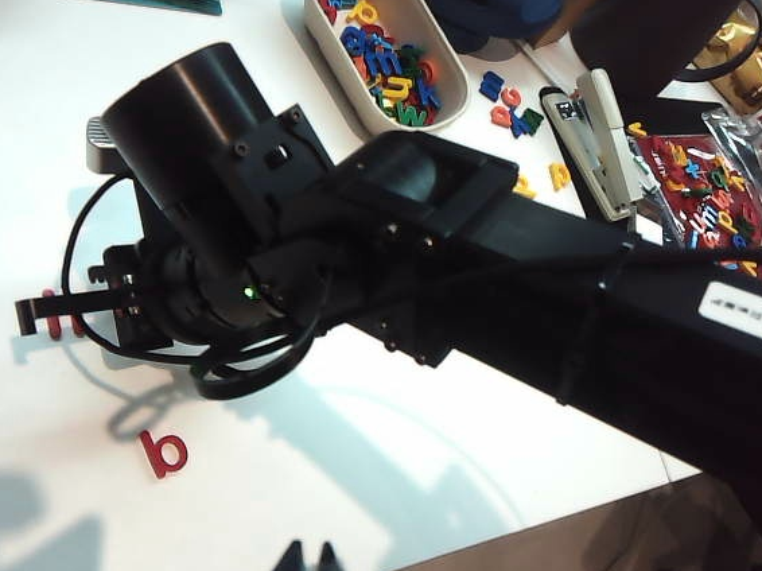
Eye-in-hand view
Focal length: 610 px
1. Horizontally in the image, is the red letter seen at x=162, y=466 on the left or the right of the stapler?
left
2. Would getting the red letter to the stapler involve moving it closer to the camera or farther from the camera?
farther
